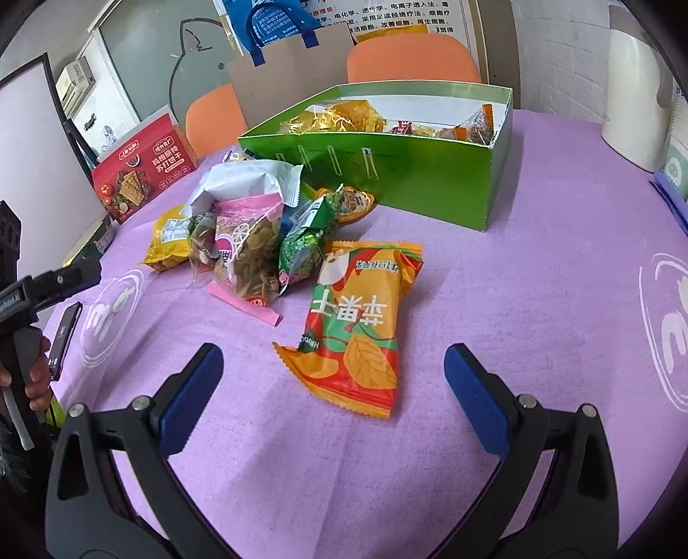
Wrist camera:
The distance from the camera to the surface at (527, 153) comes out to 0.223 m.
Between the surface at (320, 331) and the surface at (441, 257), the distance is 0.096 m.
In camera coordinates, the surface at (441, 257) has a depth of 0.170 m.
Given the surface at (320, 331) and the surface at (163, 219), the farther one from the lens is the surface at (163, 219).
